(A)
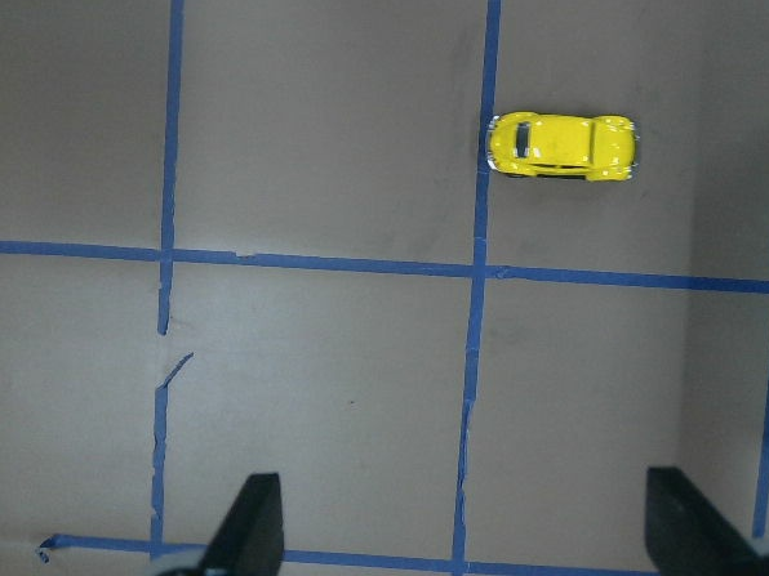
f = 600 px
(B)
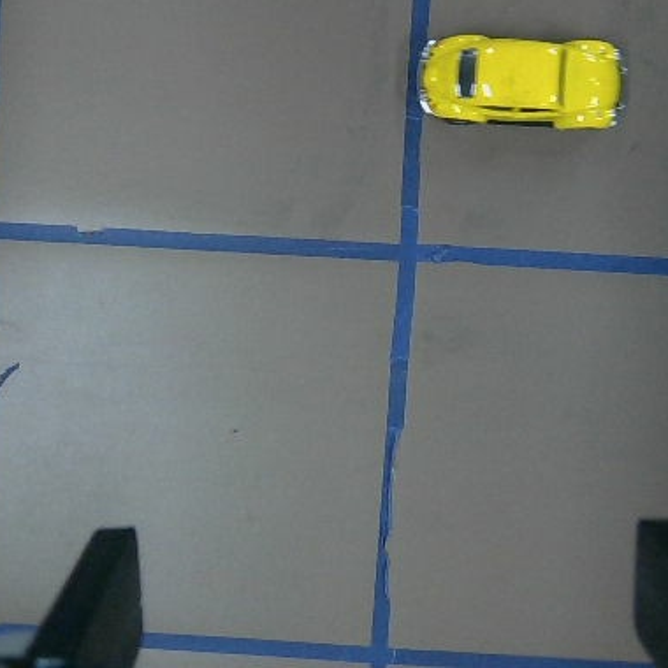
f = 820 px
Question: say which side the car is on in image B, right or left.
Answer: Right

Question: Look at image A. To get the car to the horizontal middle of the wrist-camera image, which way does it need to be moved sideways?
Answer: Left

